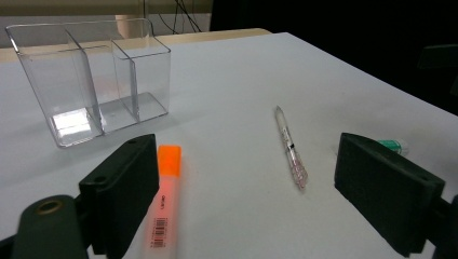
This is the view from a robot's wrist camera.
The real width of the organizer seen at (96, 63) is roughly 13 cm.
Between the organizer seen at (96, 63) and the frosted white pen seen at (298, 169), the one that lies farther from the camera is the frosted white pen.
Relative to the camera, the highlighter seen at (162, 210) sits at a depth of 19 cm.
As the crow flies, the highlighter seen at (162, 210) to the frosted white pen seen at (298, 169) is 16 cm.
